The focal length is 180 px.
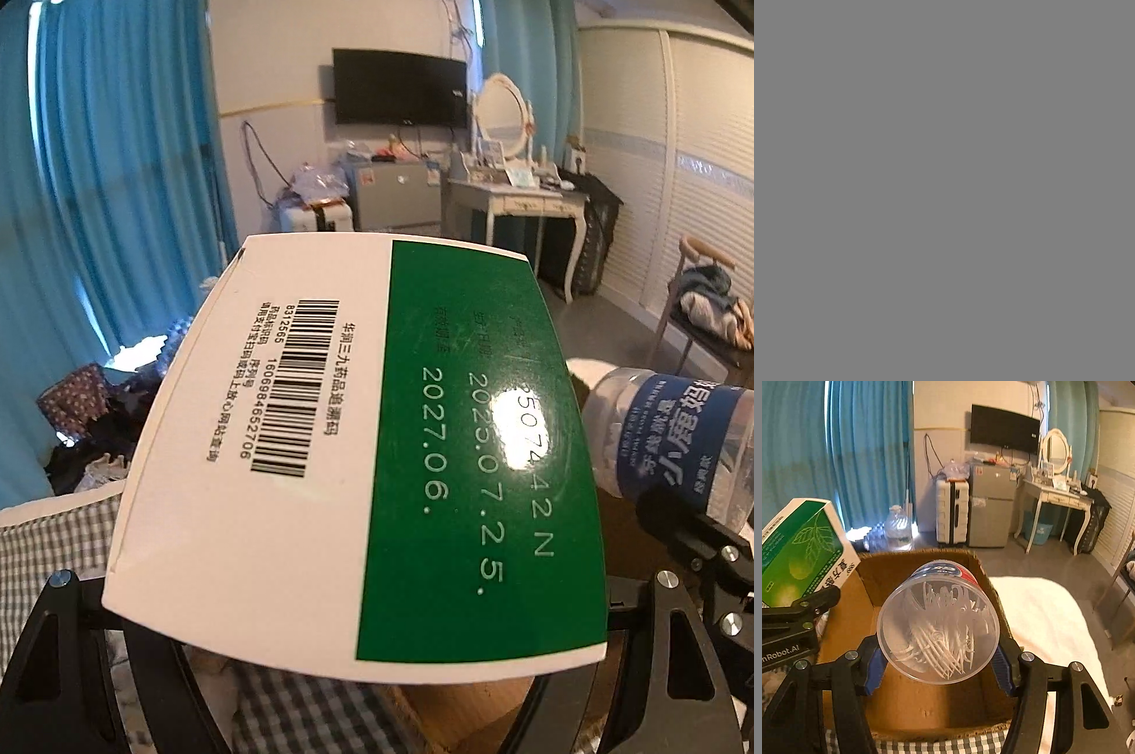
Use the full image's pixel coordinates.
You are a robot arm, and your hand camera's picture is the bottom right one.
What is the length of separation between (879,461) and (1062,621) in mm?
1988

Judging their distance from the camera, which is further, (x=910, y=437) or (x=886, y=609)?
(x=910, y=437)

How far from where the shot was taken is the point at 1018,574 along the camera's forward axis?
147.2cm

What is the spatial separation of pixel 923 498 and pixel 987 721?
1.896m

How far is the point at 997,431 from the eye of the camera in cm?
133.4

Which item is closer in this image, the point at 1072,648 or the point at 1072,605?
the point at 1072,648

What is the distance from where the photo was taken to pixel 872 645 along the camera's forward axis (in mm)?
80

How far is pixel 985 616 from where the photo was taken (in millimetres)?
84

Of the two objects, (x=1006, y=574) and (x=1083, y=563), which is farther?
(x=1083, y=563)

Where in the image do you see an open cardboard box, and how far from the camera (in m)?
(917, 696), 0.239 m

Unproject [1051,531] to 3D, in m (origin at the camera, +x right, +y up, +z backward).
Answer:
(1.317, 0.467, -2.003)

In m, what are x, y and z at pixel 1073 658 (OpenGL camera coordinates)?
(0.274, -0.192, -0.285)

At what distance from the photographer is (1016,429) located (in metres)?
1.303

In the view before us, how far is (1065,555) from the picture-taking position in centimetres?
174.6

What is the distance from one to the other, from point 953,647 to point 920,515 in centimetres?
194.4

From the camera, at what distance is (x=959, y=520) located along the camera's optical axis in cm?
155.5

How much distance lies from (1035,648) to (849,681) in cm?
35.9

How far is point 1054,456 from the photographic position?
142.2 cm

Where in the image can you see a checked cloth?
[917,746]
